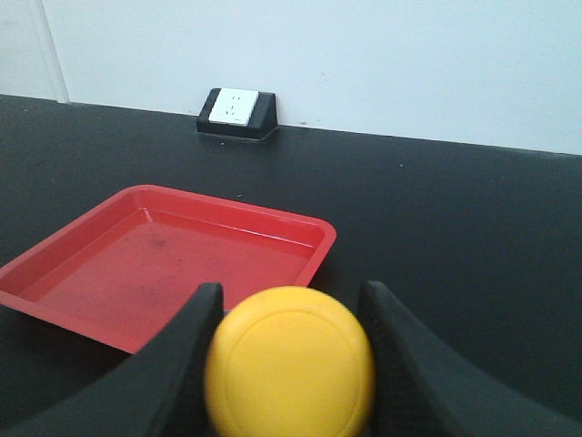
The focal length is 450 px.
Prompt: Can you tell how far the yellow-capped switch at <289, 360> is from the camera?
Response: I'd estimate 10.2 centimeters.

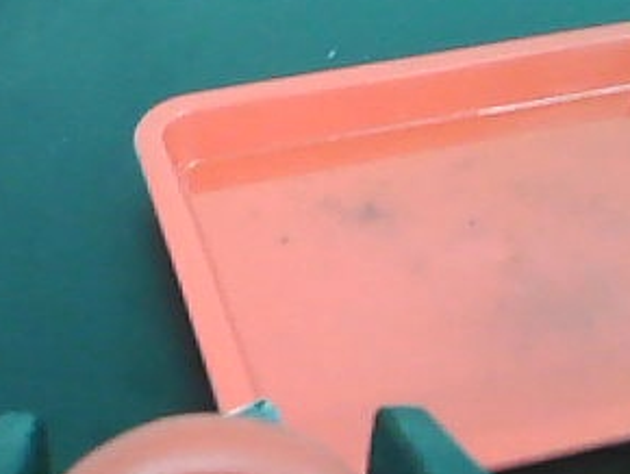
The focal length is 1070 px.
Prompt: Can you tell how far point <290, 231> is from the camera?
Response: I'd estimate 54.2 centimeters.

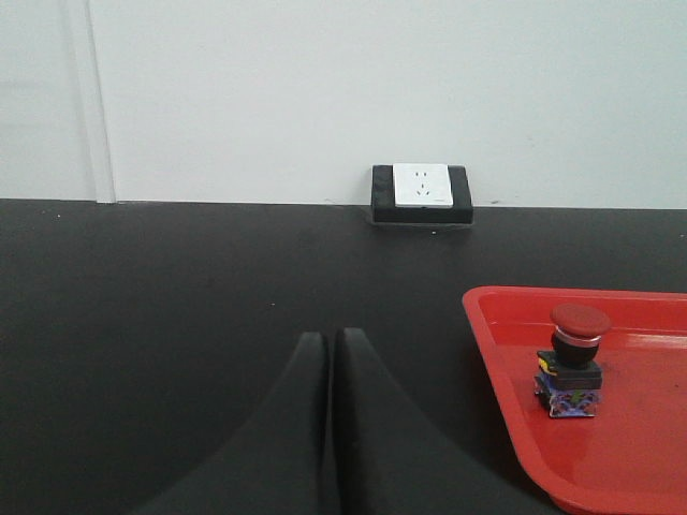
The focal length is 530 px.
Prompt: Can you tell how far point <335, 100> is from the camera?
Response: I'd estimate 82.7 centimeters.

